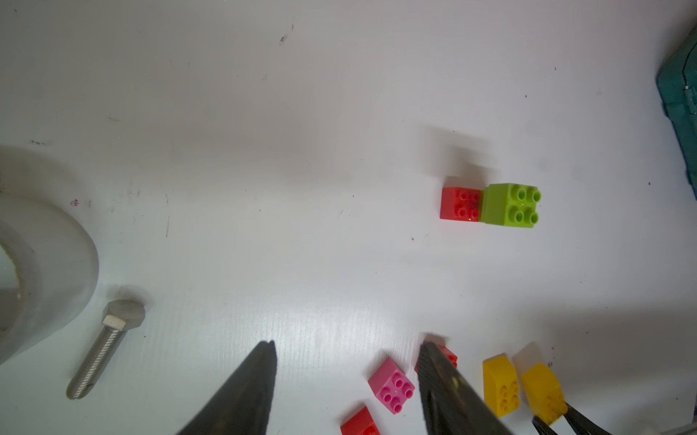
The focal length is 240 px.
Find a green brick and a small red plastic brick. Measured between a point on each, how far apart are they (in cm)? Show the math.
Green brick: at (509, 201), depth ≈ 22.3 cm
Small red plastic brick: at (461, 200), depth ≈ 24.4 cm
Offset across the image ≈ 3.5 cm
Depth offset = 24.4 - 22.3 = 2.1 cm
Total distance = √(offset across the image² + depth offset²) = √(3.5² + 2.1²) = 4.1 cm
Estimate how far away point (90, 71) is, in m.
0.170
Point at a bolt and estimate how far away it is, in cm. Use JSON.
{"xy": [124, 313], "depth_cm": 17.0}
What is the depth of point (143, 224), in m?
0.184
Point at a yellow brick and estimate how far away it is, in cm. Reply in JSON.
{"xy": [502, 388], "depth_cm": 27.5}
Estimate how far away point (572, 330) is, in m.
0.337
